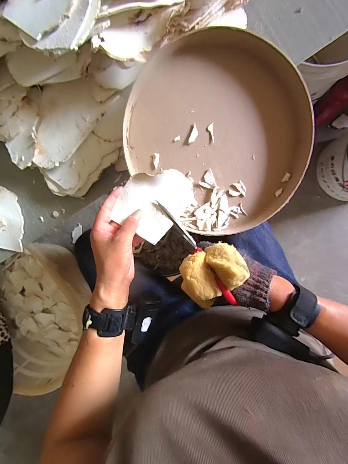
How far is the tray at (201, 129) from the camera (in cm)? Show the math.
Edges: (218, 27), (218, 235)
Actual size ≈ 35.3 cm
Size in pixels = 235 - 27 = 208 px
Focal length ≈ 220 px
Distance from the camera = focal length * actual size / size in pixels = 220 * 35.3 / 208 = 37.3 cm
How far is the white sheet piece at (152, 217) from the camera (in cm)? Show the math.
Edges: (176, 170), (137, 235)
Actual size ≈ 11.6 cm
Size in pixels = sqrt((176 - 137)^2 + (235 - 170)^2) = 76 px
Distance from the camera = focal length * actual size / size in pixels = 220 * 11.6 / 76 = 33.6 cm
